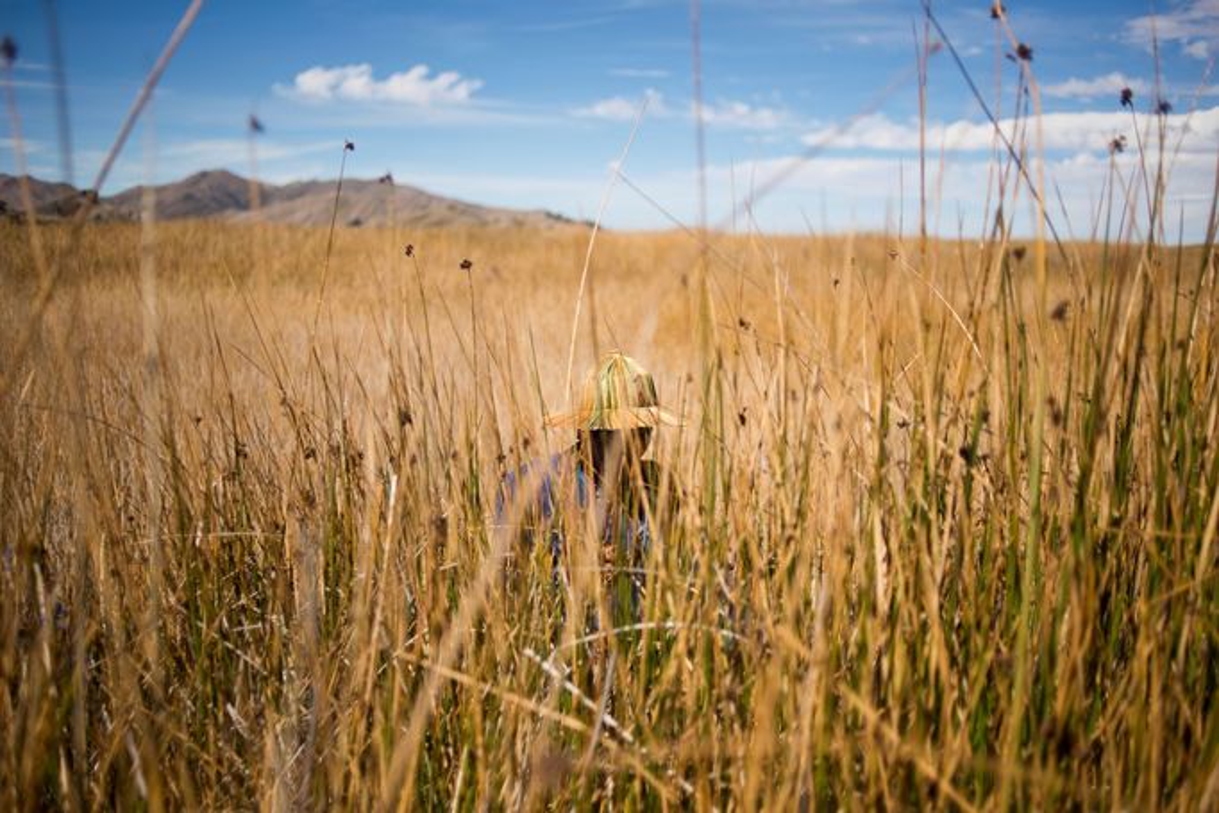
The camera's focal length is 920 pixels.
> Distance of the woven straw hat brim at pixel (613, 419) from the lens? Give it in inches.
approx. 92.5 in
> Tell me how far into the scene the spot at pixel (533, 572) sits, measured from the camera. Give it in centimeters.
approx. 206.4 cm
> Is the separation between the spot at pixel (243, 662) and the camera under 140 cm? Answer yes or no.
no
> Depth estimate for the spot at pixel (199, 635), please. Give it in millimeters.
approx. 2172 mm
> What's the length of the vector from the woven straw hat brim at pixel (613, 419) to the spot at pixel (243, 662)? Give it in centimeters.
approx. 107.2 cm
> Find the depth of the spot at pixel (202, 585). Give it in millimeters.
approx. 2215 mm
